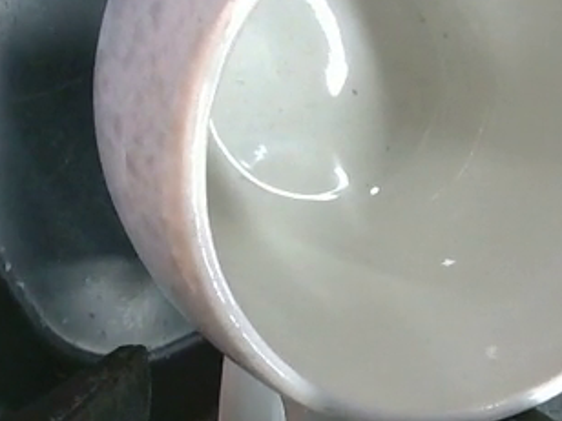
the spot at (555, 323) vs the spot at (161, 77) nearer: the spot at (161, 77)
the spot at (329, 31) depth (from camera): 15.6 centimetres
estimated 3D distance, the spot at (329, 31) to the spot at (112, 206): 6.4 centimetres
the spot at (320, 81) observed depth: 15.9 centimetres
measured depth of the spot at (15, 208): 16.5 centimetres
